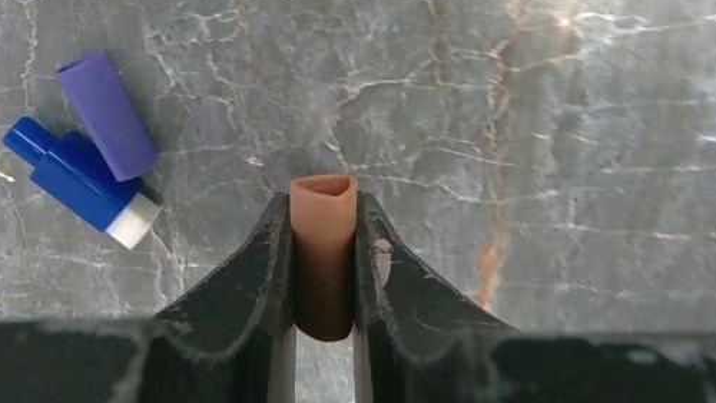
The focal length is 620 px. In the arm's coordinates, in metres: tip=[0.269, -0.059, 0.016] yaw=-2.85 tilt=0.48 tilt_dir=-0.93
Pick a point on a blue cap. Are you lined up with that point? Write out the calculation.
Blue cap: at (95, 92)
Spot straight below the gripper: (332, 191)
Offset right in the picture ≈ -0.054 m
Offset up in the picture ≈ 0.027 m
Picture right, in the arm's axes = (cos(yaw), sin(yaw)) = (cos(-2.85), sin(-2.85)) = (-0.958, -0.287)
Picture up, in the arm's axes = (-sin(yaw), cos(yaw)) = (0.287, -0.958)
Move = offset right × picture right + offset up × picture up = -0.054 × (-0.958, -0.287) + 0.027 × (0.287, -0.958) = (0.059, -0.010) m
Goal = tip + move = (0.269, -0.059) + (0.059, -0.010) = (0.328, -0.069) m
Length of the move = √(0.059² + (-0.010)²) = 0.060 m
Lined up (within 0.02 m)? 0.060 ≥ 0.02, so no
